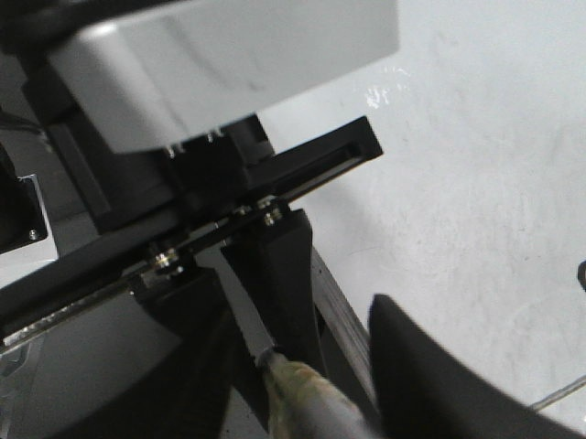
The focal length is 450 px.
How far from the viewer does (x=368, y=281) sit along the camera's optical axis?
291 millimetres

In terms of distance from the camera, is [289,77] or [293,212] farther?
[293,212]

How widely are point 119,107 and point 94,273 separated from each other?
67 millimetres

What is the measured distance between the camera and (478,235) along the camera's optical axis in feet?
0.830

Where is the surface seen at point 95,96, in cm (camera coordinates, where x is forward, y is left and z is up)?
(8.5, 3.8, 2.1)

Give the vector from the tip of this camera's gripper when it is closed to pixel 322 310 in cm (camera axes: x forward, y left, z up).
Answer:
(18.5, -1.7, -3.6)

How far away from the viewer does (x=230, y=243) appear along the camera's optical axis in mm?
169

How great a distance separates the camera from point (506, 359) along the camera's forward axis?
235mm

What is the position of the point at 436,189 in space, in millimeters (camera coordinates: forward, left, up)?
(272, -85, 12)

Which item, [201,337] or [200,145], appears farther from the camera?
[200,145]

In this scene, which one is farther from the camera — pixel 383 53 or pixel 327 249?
pixel 327 249

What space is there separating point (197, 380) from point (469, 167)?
0.225m

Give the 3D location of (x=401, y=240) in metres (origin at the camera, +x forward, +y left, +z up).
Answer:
(0.281, -0.066, -0.020)

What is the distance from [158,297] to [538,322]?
0.634 feet

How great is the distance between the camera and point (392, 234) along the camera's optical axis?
0.285 m

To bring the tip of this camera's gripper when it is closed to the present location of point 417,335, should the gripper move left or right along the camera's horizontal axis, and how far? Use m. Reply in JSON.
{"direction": "right", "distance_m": 0.024}

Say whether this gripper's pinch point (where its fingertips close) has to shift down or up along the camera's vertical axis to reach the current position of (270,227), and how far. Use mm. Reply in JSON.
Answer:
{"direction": "up", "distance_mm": 26}

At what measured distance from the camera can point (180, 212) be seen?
0.426ft

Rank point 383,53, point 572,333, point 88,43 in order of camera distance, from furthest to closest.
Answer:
1. point 572,333
2. point 383,53
3. point 88,43

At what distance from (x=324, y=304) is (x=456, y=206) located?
107 mm

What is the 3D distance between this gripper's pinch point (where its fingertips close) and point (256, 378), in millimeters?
41

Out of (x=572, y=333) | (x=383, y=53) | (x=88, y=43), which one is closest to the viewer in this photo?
(x=88, y=43)

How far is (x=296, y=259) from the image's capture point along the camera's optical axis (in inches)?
5.95

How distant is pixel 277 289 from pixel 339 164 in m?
0.050

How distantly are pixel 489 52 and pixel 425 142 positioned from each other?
0.062 metres

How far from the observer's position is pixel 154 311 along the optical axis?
131 mm

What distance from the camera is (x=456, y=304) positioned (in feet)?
0.837
